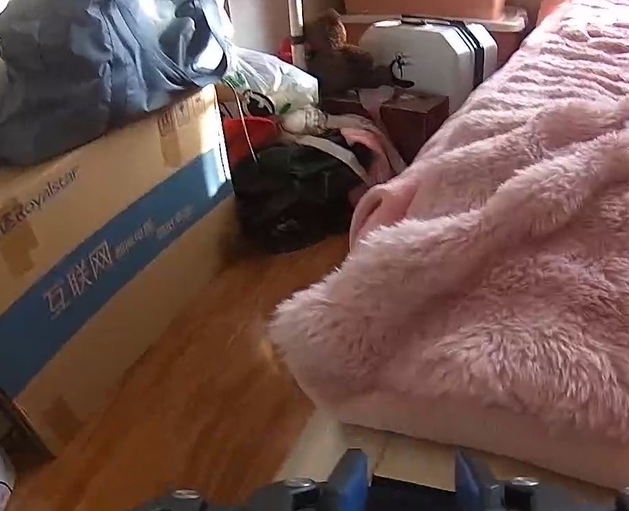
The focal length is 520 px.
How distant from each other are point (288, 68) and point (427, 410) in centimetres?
112.2

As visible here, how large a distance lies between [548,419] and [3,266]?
29.89 inches

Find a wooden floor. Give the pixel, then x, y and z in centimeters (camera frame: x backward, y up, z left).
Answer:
(186, 374), at (-92.6, -21.4, 24.3)

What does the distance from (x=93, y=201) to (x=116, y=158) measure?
0.082 meters

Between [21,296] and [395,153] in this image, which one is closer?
[21,296]

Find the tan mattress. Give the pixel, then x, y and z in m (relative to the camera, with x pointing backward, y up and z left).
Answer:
[415, 464], at (-0.228, -0.100, -0.047)

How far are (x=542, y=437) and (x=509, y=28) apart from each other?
1.503m

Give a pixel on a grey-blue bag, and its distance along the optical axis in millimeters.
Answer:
[110, 49], 739 millimeters

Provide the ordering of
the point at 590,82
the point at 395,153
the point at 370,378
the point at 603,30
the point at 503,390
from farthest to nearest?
the point at 395,153, the point at 603,30, the point at 590,82, the point at 370,378, the point at 503,390

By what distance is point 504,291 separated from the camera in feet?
0.812

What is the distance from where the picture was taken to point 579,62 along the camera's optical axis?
0.638 meters

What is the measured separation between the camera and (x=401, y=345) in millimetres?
243

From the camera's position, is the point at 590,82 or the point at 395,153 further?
the point at 395,153

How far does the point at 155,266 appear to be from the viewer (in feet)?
3.209

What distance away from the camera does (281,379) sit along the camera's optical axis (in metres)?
0.891

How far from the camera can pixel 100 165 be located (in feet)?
2.684

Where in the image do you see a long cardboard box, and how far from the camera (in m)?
(82, 264), 0.822 m

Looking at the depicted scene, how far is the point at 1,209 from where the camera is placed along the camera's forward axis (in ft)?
2.190

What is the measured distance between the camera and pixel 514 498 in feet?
0.295

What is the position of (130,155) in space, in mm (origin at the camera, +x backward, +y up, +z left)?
(-870, 184, 330)

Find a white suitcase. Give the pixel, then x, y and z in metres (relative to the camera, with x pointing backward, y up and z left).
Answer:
[429, 52], at (-1.230, 0.527, -0.270)

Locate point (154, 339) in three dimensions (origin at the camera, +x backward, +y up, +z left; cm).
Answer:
(-100.6, -15.9, 32.8)
